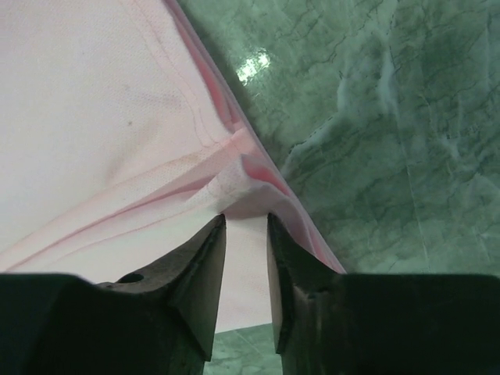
I need to move sideways to line up with the pink cloth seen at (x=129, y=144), and the move is 6.0 cm left.
The forward offset of the pink cloth from the gripper's fingertips along the approach axis is 3.6 cm.
